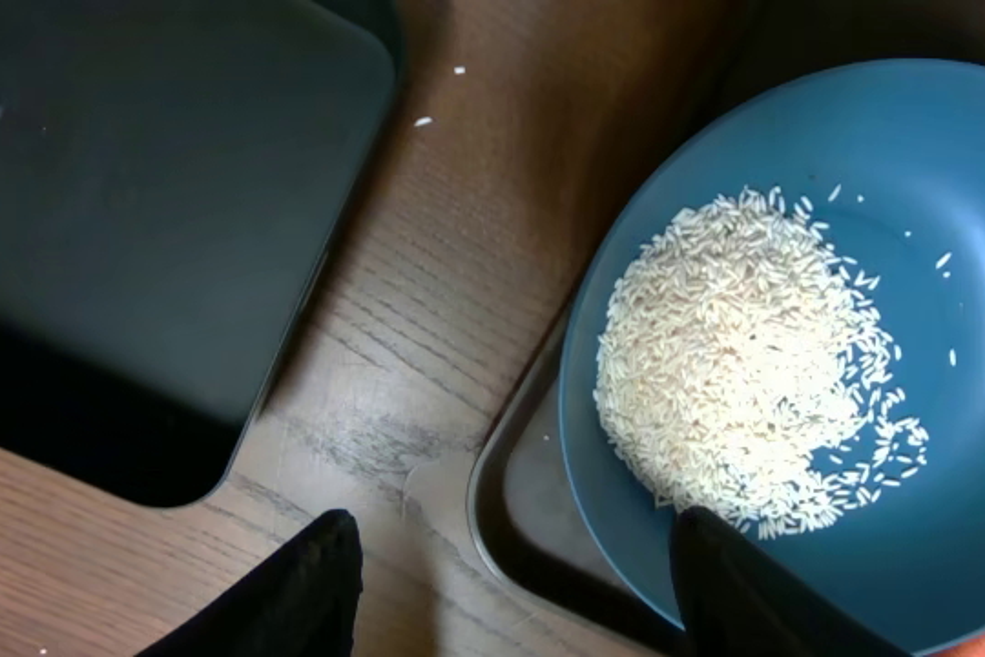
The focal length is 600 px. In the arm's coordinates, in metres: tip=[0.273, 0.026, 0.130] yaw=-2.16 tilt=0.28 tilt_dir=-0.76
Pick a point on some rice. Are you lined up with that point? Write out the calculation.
Rice: pixel (741, 327)
Spot straight below the gripper: (497, 349)
Offset right in the image ≈ 0.091 m
Offset up in the image ≈ 0.011 m
Image right, in the arm's axes = (cos(yaw), sin(yaw)) = (cos(-2.16), sin(-2.16)) = (-0.556, -0.831)
Image up, in the arm's axes = (-sin(yaw), cos(yaw)) = (0.831, -0.556)
Move = offset right · image right + offset up · image up = 0.091 · (-0.556, -0.831) + 0.011 · (0.831, -0.556) = (-0.041, -0.082) m
Target = tip + move = (0.273, 0.026) + (-0.041, -0.082) = (0.232, -0.056) m
Distance to move = √((-0.041)² + (-0.082)²) = 0.092 m
Lined up (within 0.02 m)? 0.092 ≥ 0.02, so no
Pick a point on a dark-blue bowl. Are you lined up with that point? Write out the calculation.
Dark-blue bowl: pixel (940, 137)
Spot straight below the gripper: (497, 349)
Offset right in the image ≈ 0.146 m
Offset up in the image ≈ 0.079 m
Image right, in the arm's axes = (cos(yaw), sin(yaw)) = (cos(-2.16), sin(-2.16)) = (-0.556, -0.831)
Image up, in the arm's axes = (-sin(yaw), cos(yaw)) = (0.831, -0.556)
Move = offset right · image right + offset up · image up = 0.146 · (-0.556, -0.831) + 0.079 · (0.831, -0.556) = (-0.016, -0.165) m
Target = tip + move = (0.273, 0.026) + (-0.016, -0.165) = (0.257, -0.139) m
Distance to move = √((-0.016)² + (-0.165)²) = 0.166 m
Lined up (within 0.02 m)? 0.166 ≥ 0.02, so no
